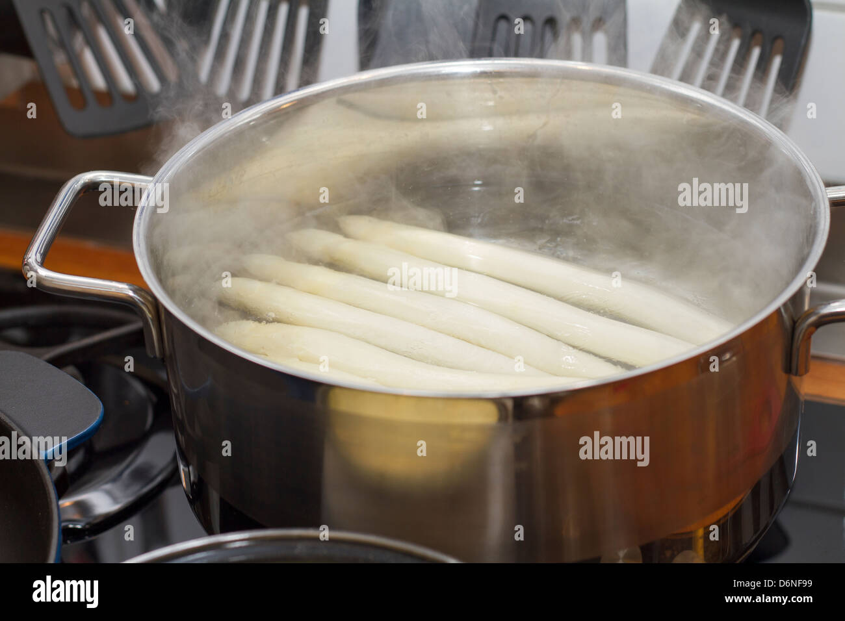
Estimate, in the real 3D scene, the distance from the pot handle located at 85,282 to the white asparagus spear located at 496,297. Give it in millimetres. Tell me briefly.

Around 167mm, point to point.

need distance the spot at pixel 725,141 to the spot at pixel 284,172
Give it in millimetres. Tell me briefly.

Roughly 176mm in a straight line.

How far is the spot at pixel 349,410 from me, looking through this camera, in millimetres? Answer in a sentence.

It's about 358mm away.

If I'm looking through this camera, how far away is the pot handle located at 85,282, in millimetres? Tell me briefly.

Maybe 409mm.

